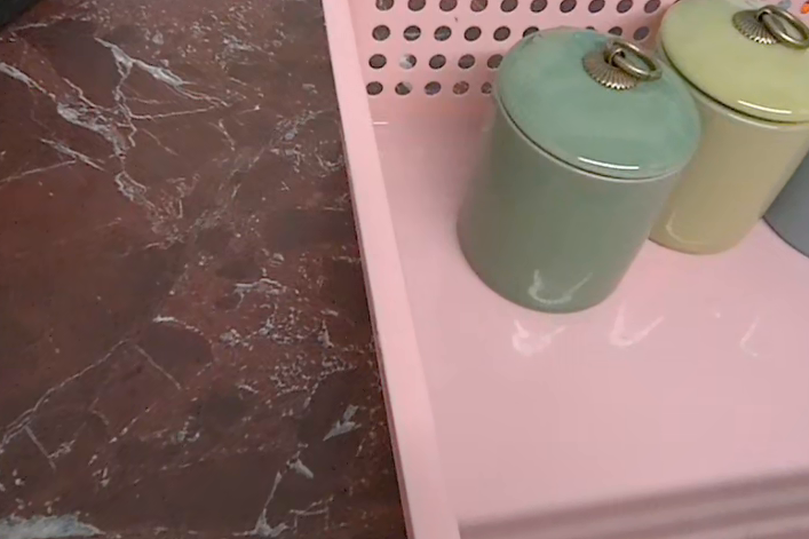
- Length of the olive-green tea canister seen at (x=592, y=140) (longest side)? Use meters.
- Approximately 0.108 meters.
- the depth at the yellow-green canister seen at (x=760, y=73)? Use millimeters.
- Approximately 309 millimeters.
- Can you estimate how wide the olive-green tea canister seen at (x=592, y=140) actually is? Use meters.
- Approximately 0.070 meters.
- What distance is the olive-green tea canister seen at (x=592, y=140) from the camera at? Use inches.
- Approximately 10.8 inches.
